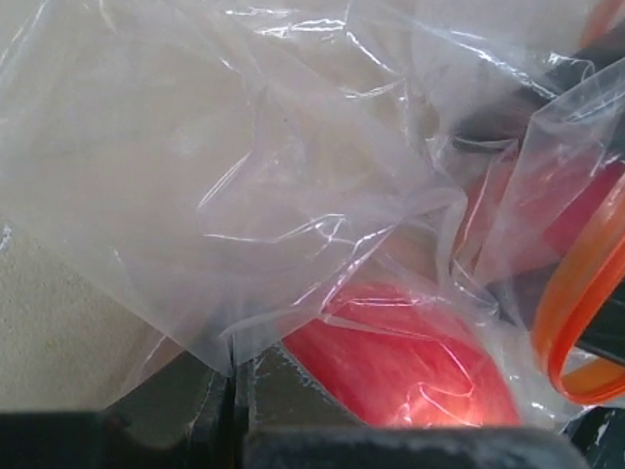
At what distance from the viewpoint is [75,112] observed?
0.476 ft

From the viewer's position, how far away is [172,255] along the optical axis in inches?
6.37

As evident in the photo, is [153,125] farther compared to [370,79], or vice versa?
[370,79]

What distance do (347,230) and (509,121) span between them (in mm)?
85

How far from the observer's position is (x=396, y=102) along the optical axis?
21.2cm

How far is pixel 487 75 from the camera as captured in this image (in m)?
0.228

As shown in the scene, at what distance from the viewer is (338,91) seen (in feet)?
0.641

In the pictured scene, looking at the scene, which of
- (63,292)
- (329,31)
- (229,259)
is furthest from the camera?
(329,31)

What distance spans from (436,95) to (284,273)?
0.333ft

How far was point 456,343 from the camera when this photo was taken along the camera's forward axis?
16.2cm

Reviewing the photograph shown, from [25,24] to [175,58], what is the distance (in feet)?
0.134

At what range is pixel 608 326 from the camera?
0.173 m

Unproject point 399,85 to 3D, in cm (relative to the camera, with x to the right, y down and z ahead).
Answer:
(3.2, -5.6, 21.3)

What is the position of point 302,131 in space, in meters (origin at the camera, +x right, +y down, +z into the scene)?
(-0.004, -0.034, 0.185)

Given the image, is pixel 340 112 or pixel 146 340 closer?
pixel 146 340

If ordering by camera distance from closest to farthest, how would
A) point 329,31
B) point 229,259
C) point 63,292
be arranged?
point 63,292 < point 229,259 < point 329,31

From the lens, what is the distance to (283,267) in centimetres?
17.1

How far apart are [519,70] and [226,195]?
0.132m

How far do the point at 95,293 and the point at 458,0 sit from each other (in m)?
0.187

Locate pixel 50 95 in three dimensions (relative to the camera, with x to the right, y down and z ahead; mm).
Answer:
(-68, -36, 141)

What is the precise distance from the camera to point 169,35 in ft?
0.518
